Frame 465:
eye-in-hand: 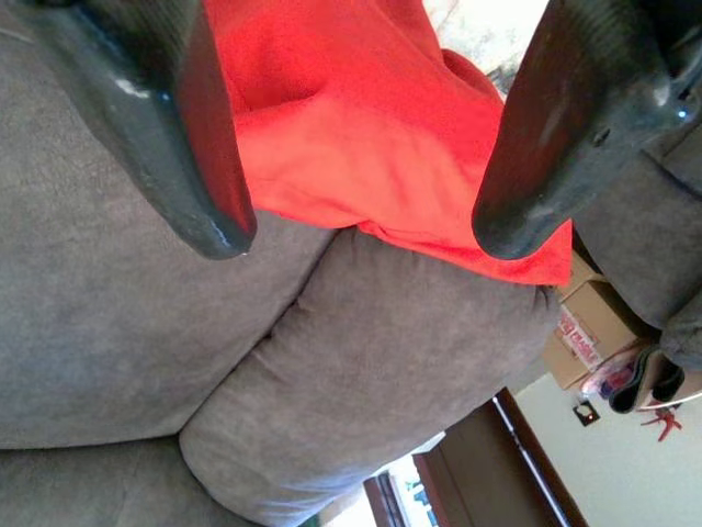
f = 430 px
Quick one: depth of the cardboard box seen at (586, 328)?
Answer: It's about 108.1 centimetres away.
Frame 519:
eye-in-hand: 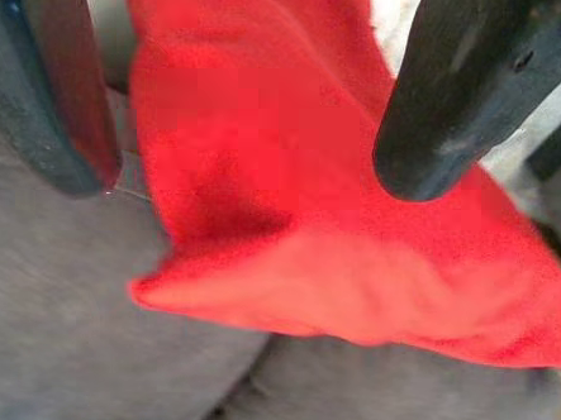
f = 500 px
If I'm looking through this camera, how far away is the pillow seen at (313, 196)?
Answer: Depth: 28.4 centimetres.
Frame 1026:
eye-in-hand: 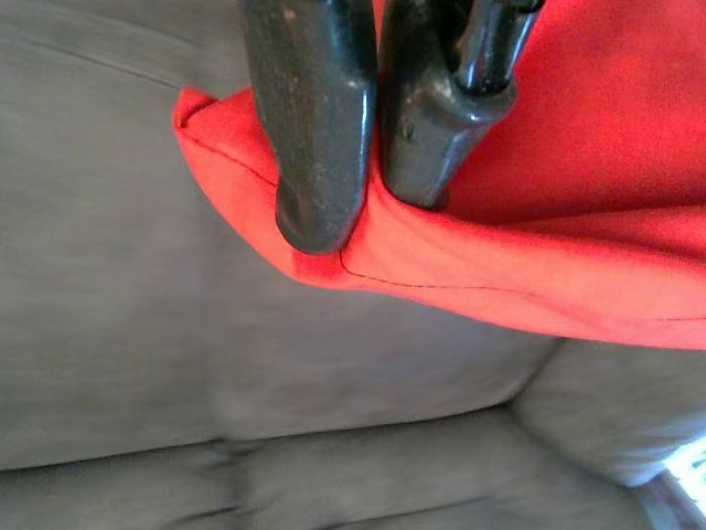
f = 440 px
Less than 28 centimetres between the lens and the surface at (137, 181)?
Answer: Nope.
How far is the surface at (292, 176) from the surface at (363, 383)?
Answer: It comes to 53.4 centimetres.
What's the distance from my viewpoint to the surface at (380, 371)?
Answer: Roughly 55.6 centimetres from the viewpoint.
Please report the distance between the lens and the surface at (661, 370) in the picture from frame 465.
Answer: 93.4 centimetres from the camera.
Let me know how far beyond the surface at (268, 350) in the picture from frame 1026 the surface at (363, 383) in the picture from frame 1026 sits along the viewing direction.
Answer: I'd say 7.6 centimetres.
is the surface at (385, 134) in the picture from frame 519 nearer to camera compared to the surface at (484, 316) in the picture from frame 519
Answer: Yep.
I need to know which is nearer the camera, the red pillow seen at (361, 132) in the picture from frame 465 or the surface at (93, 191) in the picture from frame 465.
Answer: Should be the red pillow seen at (361, 132) in the picture from frame 465.
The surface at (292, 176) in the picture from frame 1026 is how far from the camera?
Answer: Roughly 6.5 centimetres from the viewpoint.
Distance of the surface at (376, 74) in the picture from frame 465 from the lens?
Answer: That's 27.5 centimetres.
